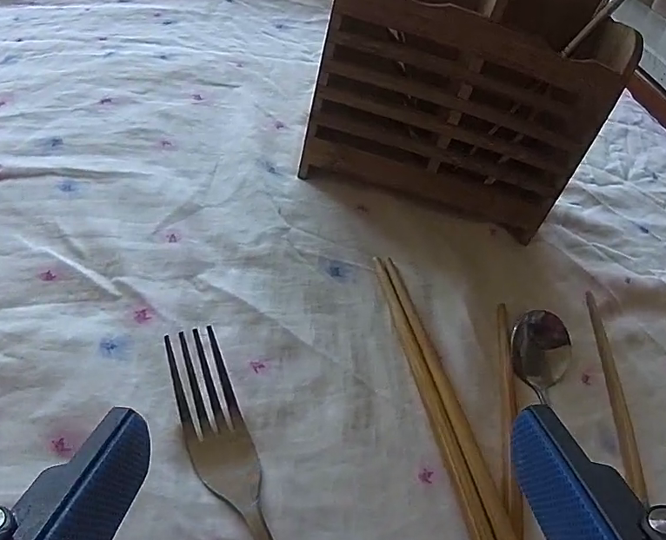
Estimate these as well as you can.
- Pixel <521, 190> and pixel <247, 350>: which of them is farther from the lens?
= pixel <521, 190>
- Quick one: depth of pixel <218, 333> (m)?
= 0.212
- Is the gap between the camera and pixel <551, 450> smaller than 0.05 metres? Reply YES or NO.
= NO
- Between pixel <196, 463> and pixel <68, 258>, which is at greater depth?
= pixel <68, 258>
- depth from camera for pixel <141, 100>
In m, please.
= 0.311
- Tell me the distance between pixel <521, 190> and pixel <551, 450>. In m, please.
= 0.218
